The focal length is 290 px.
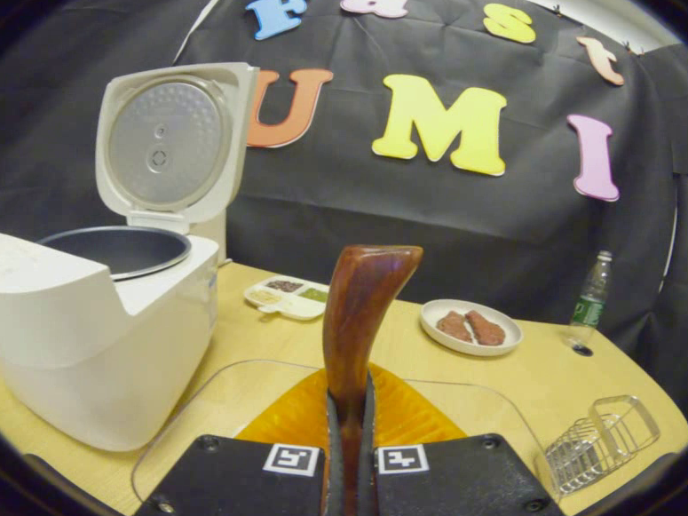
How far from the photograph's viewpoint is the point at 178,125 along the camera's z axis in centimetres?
26.6

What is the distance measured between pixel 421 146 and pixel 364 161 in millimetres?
156

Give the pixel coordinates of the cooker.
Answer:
(80, 348)

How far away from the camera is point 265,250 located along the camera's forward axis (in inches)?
29.47

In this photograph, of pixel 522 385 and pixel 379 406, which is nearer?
pixel 379 406

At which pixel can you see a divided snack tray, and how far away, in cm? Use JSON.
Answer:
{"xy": [288, 295], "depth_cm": 54.2}

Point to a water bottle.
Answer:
(590, 295)

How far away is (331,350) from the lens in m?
0.101

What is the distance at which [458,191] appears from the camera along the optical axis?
0.670 metres

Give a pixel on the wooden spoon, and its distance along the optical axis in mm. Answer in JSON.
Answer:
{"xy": [359, 313], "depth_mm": 95}

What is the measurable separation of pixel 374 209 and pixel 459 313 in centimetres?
35.3

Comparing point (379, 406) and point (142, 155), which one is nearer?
point (379, 406)

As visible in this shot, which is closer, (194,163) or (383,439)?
(383,439)

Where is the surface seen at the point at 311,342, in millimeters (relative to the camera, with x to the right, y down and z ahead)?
(-48, 140, 398)

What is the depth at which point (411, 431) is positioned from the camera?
0.079 meters

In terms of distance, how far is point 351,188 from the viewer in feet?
2.307

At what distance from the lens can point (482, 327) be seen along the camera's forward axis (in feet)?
1.624

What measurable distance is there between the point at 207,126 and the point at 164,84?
0.362ft

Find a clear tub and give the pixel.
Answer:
[222, 379]

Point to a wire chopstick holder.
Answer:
[599, 446]

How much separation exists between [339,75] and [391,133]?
0.259 metres

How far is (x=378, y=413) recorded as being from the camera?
0.307 ft

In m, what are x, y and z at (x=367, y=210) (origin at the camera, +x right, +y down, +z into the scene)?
(0.058, -0.135, 0.710)
